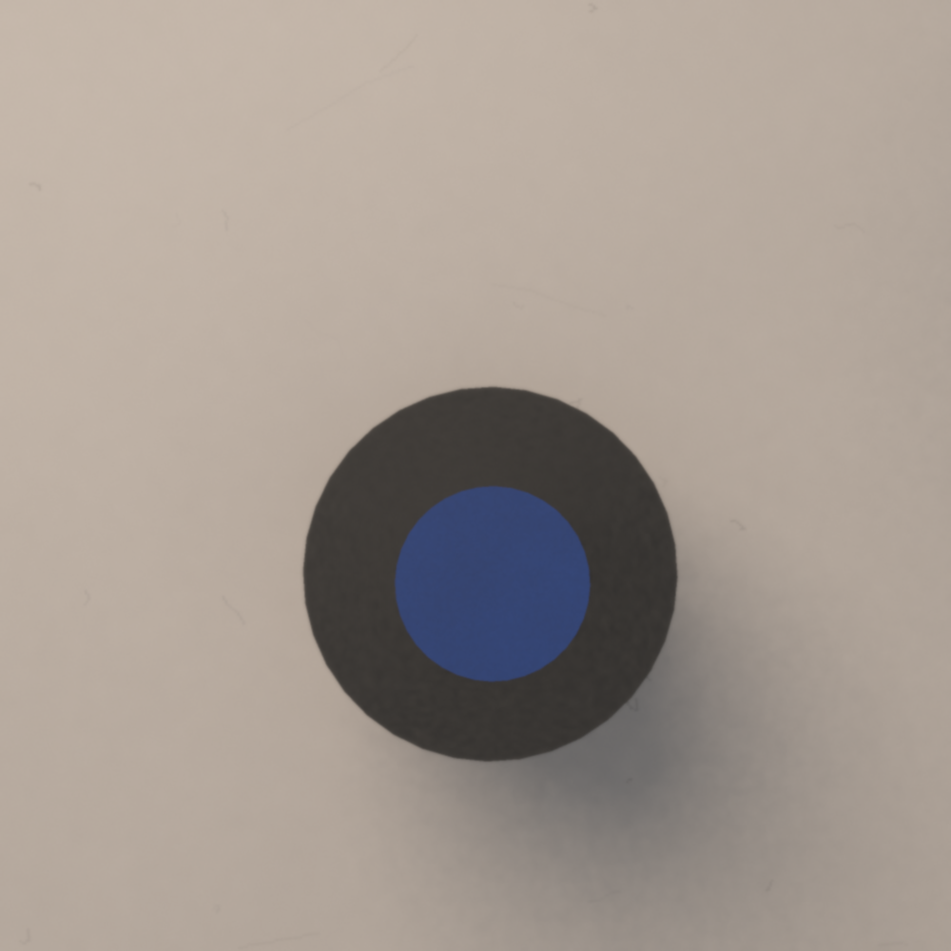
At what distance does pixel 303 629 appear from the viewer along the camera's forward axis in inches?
20.39

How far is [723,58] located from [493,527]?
0.717ft

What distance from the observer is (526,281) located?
0.519 m

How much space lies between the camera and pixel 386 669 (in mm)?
375

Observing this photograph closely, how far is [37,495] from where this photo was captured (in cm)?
51.8

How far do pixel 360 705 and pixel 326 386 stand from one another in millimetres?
143

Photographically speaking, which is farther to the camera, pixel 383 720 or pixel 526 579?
pixel 383 720

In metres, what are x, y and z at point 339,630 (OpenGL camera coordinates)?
(-0.024, -0.027, -0.383)

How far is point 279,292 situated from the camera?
0.519 m

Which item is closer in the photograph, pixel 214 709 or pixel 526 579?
pixel 526 579

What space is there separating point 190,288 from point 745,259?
131mm

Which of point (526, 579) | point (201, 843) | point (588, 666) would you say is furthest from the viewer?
point (201, 843)

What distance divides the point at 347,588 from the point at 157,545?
15.1 centimetres

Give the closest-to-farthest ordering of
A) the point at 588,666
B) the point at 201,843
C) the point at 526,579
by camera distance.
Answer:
the point at 526,579
the point at 588,666
the point at 201,843

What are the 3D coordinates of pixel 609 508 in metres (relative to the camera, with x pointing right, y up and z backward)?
(0.023, -0.006, -0.375)

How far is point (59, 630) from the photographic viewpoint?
0.518 metres

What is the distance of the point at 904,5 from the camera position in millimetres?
520

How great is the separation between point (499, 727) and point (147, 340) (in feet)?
0.585

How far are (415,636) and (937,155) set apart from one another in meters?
0.239

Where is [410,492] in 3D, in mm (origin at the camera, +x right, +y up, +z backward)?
(-11, -3, -369)

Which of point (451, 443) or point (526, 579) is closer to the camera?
point (526, 579)

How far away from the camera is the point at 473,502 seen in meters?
0.338

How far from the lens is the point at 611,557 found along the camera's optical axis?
370 mm
